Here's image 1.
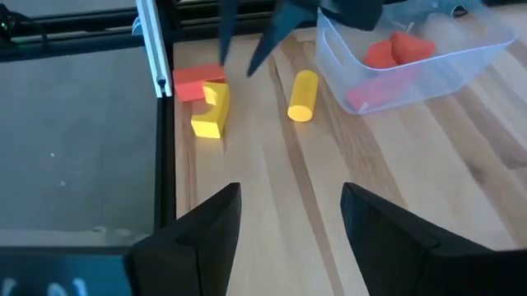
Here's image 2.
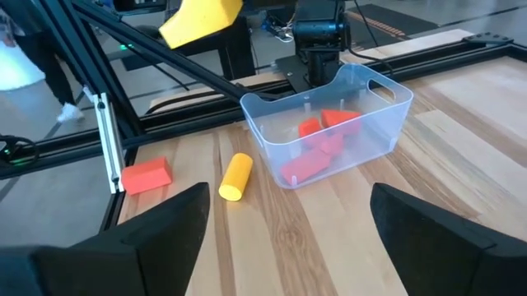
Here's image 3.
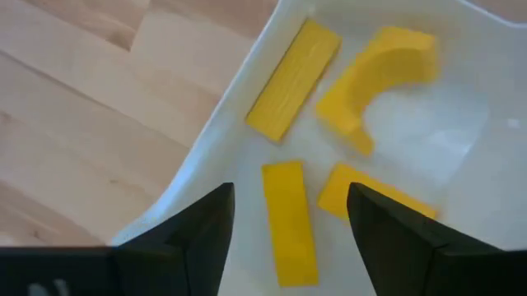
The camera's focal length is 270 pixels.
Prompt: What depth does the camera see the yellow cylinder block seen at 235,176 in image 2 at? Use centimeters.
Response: around 34.1 centimetres

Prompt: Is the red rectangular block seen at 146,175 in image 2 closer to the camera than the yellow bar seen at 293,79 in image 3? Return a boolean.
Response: false

